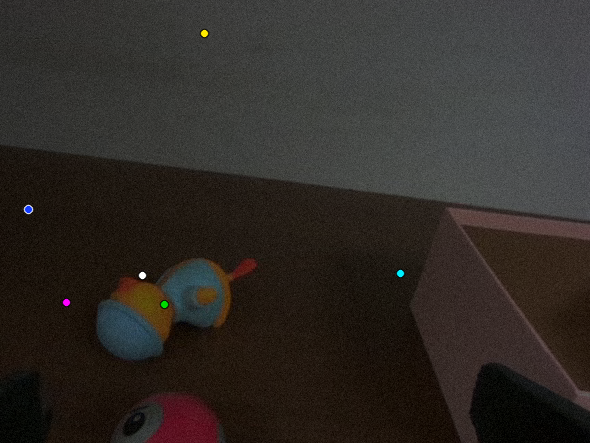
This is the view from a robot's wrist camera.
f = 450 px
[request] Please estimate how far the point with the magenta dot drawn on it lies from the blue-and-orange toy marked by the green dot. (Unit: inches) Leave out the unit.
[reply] 4.0
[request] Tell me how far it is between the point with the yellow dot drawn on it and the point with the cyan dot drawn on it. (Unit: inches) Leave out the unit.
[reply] 14.4
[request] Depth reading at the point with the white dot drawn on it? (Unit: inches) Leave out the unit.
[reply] 15.7
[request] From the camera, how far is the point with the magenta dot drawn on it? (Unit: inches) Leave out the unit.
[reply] 13.9
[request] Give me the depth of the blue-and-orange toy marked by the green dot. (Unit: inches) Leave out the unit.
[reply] 12.3
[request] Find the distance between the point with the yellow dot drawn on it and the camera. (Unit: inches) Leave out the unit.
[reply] 21.5
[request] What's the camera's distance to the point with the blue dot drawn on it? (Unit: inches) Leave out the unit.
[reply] 18.5
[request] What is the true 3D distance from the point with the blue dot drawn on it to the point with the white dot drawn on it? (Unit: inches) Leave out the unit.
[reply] 7.1
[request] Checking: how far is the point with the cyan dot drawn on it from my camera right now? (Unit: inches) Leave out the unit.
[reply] 18.3
